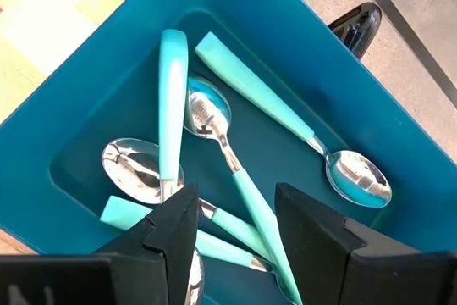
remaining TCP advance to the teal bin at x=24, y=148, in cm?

4.4cm.

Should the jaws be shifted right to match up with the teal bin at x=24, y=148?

No.

